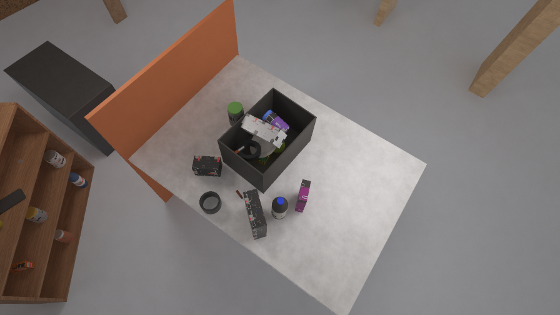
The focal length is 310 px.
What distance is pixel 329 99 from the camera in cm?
255.1

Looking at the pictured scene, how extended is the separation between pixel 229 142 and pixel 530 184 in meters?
2.31

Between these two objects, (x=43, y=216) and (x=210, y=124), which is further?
(x=43, y=216)

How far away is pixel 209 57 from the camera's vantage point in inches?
63.47

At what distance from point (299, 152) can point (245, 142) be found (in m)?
0.28

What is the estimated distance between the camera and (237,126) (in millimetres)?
1383

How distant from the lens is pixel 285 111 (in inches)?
60.23

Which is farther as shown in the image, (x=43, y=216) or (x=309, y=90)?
(x=309, y=90)

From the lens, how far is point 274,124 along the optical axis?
140.5cm

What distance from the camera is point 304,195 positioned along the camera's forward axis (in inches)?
50.34

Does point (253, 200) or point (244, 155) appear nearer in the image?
point (253, 200)

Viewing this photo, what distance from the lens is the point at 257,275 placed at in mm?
1917

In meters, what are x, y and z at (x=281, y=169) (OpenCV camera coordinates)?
(0.007, 0.058, 1.454)

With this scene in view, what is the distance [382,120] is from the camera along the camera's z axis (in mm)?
2480

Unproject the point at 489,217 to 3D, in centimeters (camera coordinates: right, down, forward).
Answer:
(147.7, 42.2, 215.7)

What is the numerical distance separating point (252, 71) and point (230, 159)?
642mm

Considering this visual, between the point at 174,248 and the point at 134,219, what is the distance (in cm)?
34.5

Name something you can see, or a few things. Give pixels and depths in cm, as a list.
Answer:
- box (263,130): 131.8 cm
